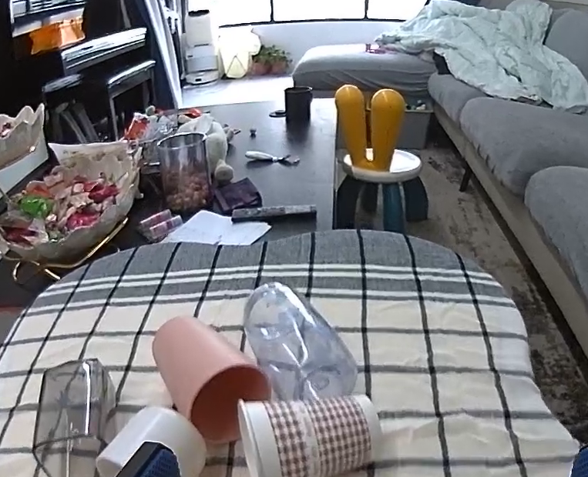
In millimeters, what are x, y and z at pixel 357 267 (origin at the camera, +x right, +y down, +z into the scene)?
(75, 34, 560)

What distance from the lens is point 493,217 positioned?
1.690 metres

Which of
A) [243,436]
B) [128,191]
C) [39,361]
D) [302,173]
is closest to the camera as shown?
[243,436]

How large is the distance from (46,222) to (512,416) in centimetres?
76.3

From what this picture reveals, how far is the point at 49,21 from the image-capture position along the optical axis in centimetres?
240.3

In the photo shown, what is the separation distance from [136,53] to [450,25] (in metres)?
2.138

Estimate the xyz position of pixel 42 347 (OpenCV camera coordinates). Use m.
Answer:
(-0.291, 0.110, 0.479)

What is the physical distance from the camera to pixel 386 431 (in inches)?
13.97

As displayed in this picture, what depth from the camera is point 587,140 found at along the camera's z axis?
49.74 inches

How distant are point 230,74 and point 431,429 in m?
4.767

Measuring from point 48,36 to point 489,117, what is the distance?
217.7 cm

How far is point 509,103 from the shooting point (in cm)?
158.1

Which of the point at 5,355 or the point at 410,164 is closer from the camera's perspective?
the point at 5,355

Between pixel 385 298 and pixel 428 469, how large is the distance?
0.219 metres

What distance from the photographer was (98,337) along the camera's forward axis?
0.489m

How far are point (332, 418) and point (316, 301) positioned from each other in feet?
0.693

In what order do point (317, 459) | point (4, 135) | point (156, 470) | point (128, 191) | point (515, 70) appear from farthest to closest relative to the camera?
point (515, 70) → point (128, 191) → point (4, 135) → point (317, 459) → point (156, 470)

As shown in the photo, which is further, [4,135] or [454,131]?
[454,131]

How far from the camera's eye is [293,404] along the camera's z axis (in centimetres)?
31.6

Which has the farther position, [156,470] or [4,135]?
[4,135]

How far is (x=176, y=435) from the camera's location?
0.306m

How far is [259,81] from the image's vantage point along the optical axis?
4331 millimetres

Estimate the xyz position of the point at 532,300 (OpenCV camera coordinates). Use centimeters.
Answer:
(68.7, 16.7, 124.1)
